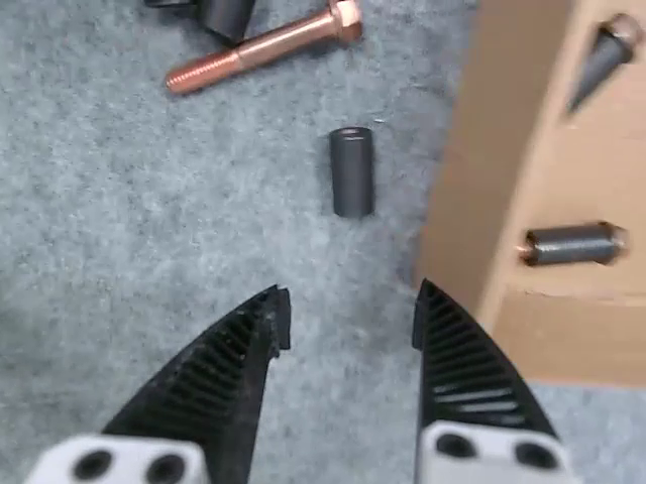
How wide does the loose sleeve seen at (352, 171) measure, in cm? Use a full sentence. The loose sleeve seen at (352, 171) has a width of 1.8 cm.
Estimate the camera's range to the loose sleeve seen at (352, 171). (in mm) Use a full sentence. Along the camera's viewing axis, the loose sleeve seen at (352, 171) is 186 mm out.
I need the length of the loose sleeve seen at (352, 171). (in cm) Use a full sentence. Taking its longest dimension, the loose sleeve seen at (352, 171) measures about 3.8 cm.
